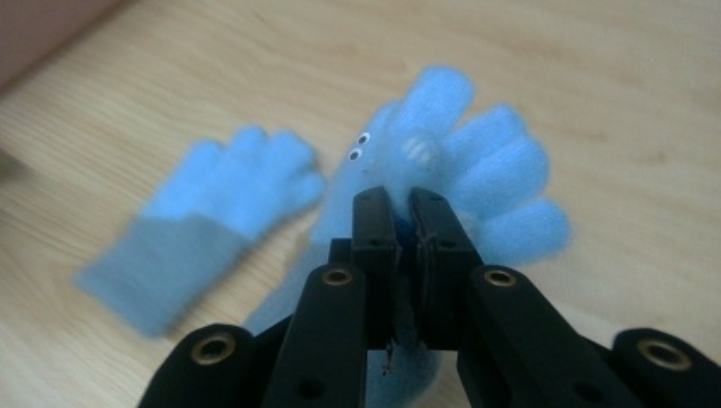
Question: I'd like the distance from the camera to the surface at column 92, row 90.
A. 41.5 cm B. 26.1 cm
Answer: B. 26.1 cm

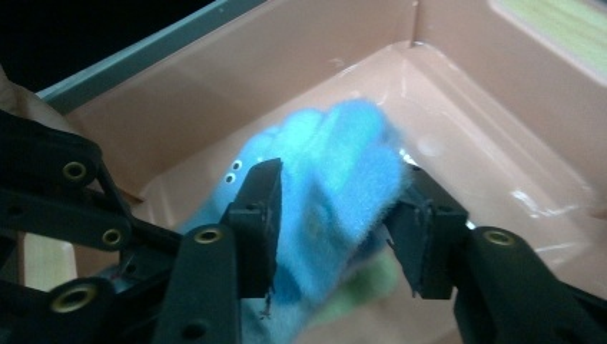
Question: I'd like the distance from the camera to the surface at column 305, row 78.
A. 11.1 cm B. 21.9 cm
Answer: B. 21.9 cm

